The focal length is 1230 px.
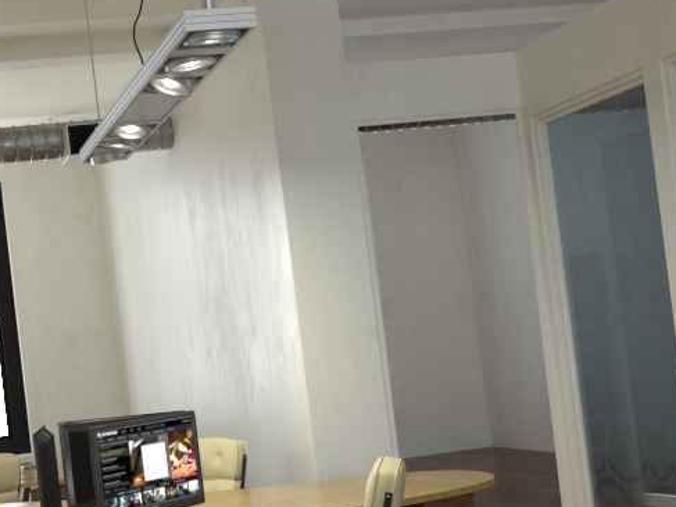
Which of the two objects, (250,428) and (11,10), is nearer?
(11,10)

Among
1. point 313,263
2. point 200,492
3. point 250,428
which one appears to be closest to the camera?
point 200,492

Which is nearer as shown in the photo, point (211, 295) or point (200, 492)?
point (200, 492)

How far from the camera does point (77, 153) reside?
409 inches

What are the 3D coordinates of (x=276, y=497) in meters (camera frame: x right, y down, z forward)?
(-0.34, 1.37, 6.90)

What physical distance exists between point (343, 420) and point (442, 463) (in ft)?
22.2

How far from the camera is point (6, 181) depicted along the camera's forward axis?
1443 cm

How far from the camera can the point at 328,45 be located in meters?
8.50

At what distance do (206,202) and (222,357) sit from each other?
1285 mm

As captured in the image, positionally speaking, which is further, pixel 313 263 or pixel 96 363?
pixel 96 363

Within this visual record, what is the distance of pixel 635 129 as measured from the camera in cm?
788

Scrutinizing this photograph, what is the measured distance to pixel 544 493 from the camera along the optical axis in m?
11.4

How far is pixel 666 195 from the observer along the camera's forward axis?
7511 millimetres

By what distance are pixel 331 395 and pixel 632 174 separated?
7.53ft

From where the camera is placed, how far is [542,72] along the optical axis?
28.4 ft

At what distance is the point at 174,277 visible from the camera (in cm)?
1146

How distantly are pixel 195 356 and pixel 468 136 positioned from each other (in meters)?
6.32

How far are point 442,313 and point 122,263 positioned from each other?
4.46 metres

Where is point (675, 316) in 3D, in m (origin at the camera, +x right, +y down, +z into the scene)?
(1.90, 0.37, 7.53)

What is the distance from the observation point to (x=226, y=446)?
26.8 ft

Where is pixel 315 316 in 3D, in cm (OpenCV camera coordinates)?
(-16, 42, 826)

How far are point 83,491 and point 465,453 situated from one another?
30.7 ft

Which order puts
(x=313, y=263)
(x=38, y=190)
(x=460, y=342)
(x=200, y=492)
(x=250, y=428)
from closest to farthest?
(x=200, y=492)
(x=313, y=263)
(x=250, y=428)
(x=38, y=190)
(x=460, y=342)
